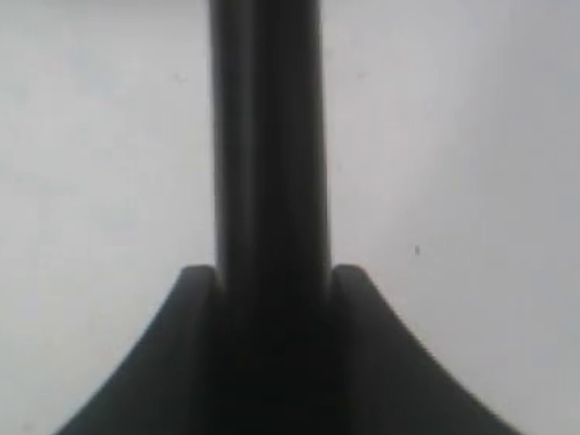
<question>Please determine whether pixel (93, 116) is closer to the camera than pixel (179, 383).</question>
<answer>no</answer>
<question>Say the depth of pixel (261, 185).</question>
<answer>10.1 cm</answer>
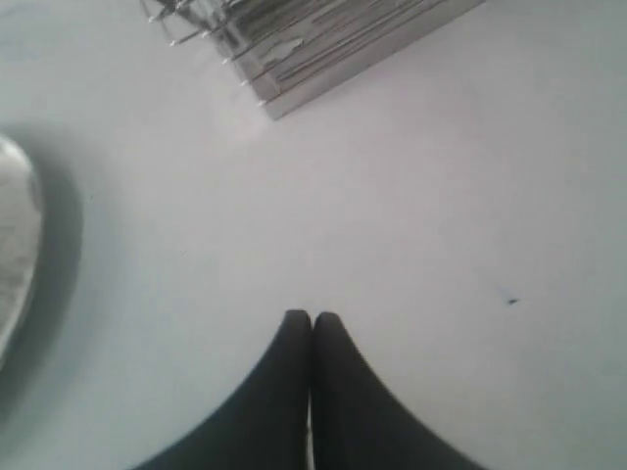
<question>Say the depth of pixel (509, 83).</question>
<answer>24.2 cm</answer>
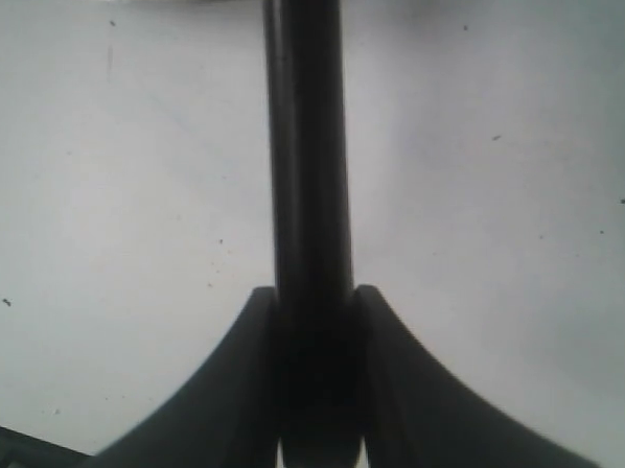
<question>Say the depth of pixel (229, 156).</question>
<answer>14.0 cm</answer>
